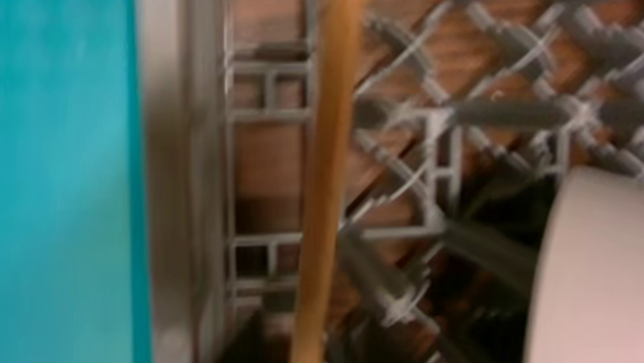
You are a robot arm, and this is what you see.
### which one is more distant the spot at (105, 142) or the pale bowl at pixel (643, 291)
spot at (105, 142)

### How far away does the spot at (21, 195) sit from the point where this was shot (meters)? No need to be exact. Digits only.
0.19

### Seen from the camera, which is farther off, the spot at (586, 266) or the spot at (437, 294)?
spot at (437, 294)

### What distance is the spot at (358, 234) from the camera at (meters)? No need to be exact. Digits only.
0.20

